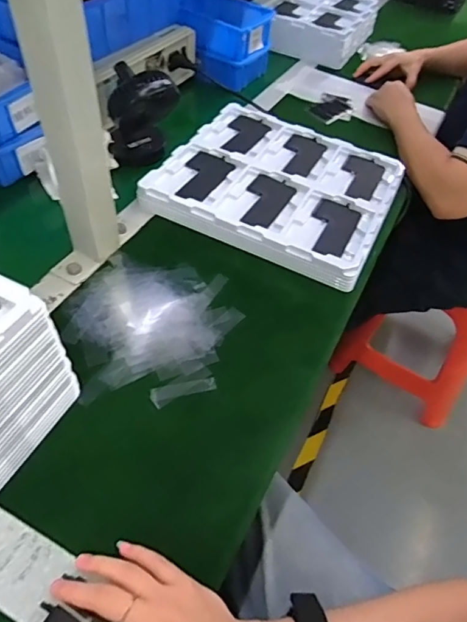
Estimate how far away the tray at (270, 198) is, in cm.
68.9
